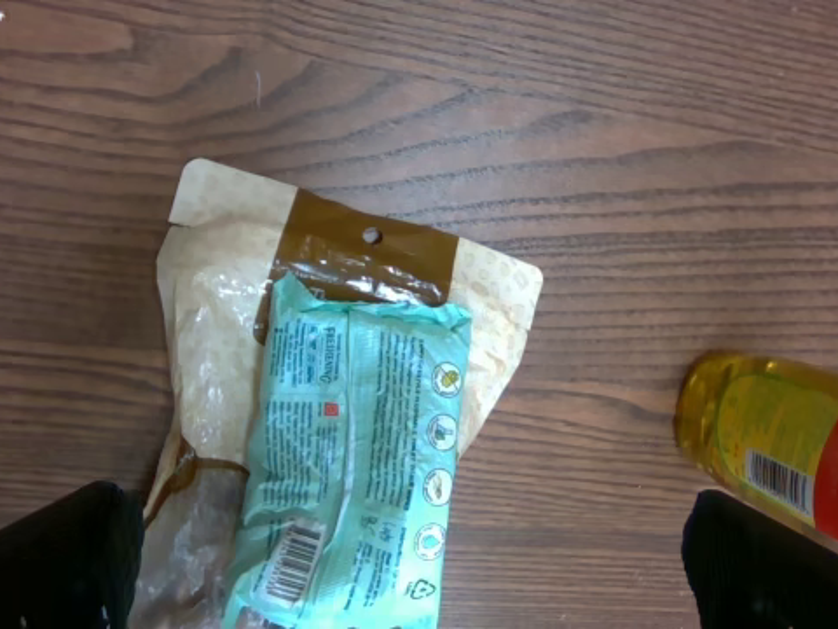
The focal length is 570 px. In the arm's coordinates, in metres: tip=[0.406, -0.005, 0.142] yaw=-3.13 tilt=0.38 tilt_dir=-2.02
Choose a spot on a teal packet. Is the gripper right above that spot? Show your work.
Teal packet: at (362, 381)
Going straight down, the gripper lands at: (348, 375)
Gap right in the picture ≈ 0.005 m
Gap up in the picture ≈ -0.003 m
Picture right, in the arm's axes = (cos(yaw), sin(yaw)) = (cos(-3.13), sin(-3.13)) = (-1.000, -0.012)
Picture up, in the arm's axes = (-sin(yaw), cos(yaw)) = (0.012, -1.000)
Move = gap right · picture right + gap up · picture up = 0.005 · (-1.000, -0.012) + (-0.003) · (0.012, -1.000) = (-0.005, 0.003) m
Goal = tip + move = (0.406, -0.005) + (-0.005, 0.003) = (0.401, -0.002) m
Length of the move = √((-0.005)² + 0.003²) = 0.006 m
Lined up (within 0.02 m)? 0.006 < 0.02, so yes
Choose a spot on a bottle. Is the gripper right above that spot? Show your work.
Bottle: at (789, 430)
Going straight down, the gripper lands at: (348, 375)
Gap right in the picture ≈ 0.173 m
Gap up in the picture ≈ -0.025 m
Picture right, in the arm's axes = (cos(yaw), sin(yaw)) = (cos(-3.13), sin(-3.13)) = (-1.000, -0.012)
Picture up, in the arm's axes = (-sin(yaw), cos(yaw)) = (0.012, -1.000)
Move = gap right · picture right + gap up · picture up = 0.173 · (-1.000, -0.012) + (-0.025) · (0.012, -1.000) = (-0.173, 0.023) m
Goal = tip + move = (0.406, -0.005) + (-0.173, 0.023) = (0.233, 0.018) m
Length of the move = √((-0.173)² + 0.023²) = 0.175 m
Lined up (within 0.02 m)? 0.175 ≥ 0.02, so no
